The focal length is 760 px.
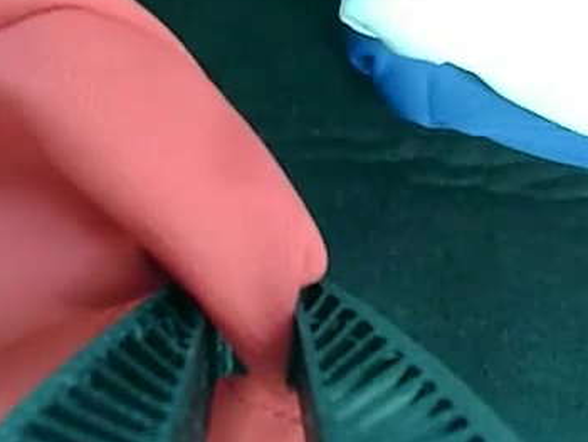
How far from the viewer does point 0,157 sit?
0.426 ft

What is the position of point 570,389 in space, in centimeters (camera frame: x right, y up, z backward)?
(8.5, -5.1, -23.6)

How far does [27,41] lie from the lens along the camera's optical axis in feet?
0.41

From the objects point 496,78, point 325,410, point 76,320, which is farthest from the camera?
point 496,78

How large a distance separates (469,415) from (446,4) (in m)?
0.13

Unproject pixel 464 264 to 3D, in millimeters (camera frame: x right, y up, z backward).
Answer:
(53, -14, -235)

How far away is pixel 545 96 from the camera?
0.20 metres

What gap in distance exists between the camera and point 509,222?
239 millimetres

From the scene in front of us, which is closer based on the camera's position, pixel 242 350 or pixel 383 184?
pixel 242 350

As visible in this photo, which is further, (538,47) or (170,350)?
(538,47)

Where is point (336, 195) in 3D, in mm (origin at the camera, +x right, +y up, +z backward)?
(13, 8, -231)

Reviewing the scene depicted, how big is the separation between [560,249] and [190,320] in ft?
0.51

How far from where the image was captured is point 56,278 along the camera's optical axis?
0.14 meters

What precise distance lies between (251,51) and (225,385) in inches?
5.05

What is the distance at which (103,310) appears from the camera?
14.1 cm

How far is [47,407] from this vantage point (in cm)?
9.6

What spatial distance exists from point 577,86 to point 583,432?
0.11 metres

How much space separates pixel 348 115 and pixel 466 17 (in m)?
0.05

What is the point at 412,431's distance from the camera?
3.68 inches

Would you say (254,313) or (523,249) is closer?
(254,313)

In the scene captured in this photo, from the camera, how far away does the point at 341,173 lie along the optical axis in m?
0.23

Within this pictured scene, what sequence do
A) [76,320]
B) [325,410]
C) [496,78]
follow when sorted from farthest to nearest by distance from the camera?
1. [496,78]
2. [76,320]
3. [325,410]

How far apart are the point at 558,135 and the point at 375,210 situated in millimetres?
58
